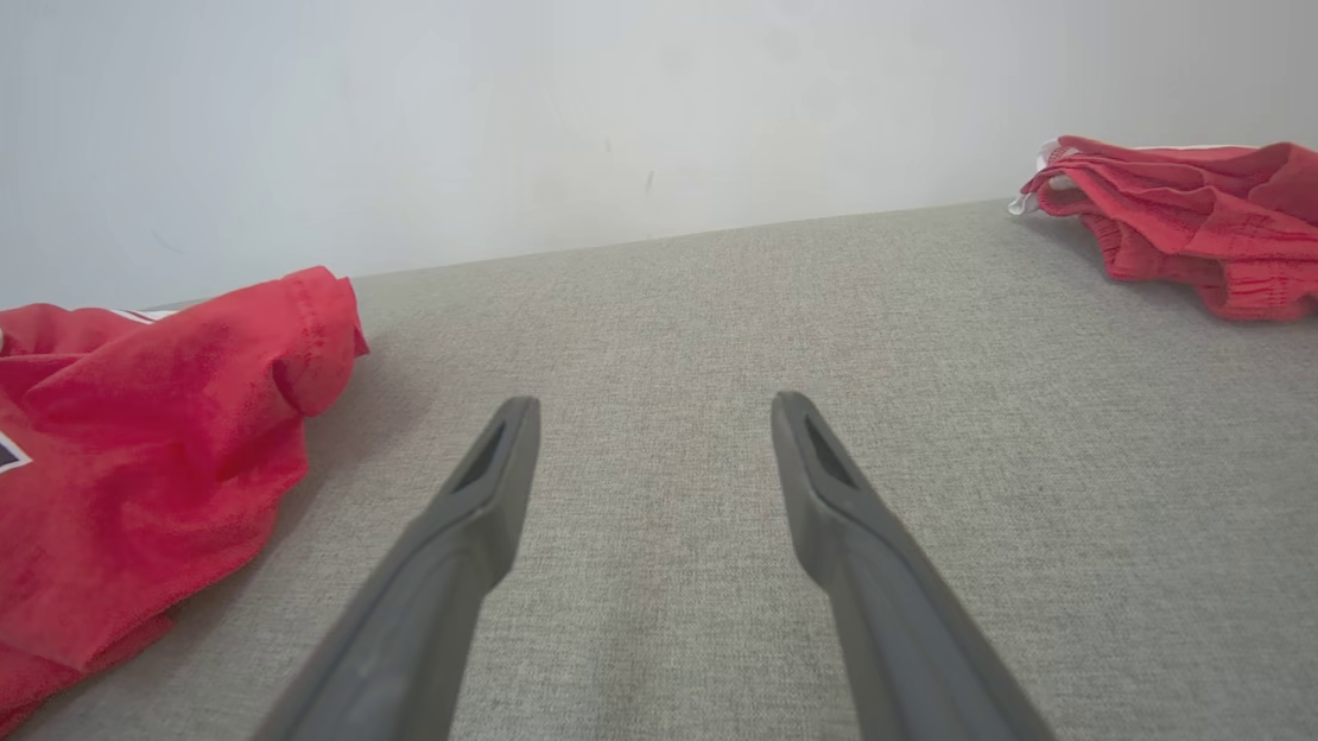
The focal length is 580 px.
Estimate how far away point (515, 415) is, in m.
0.10
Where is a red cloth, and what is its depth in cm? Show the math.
Location: (1269, 225)
Endpoints: (1225, 317), (1235, 147)
Span in pixels = √((1235 − 1225)² + (317 − 147)²) = 170 px
Physical span ≈ 6.5 cm
Distance = focal length × physical span ÷ span in pixels = 580 × 6.5 ÷ 170 = 22.2 cm
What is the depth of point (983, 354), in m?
0.24
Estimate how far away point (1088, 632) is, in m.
0.15
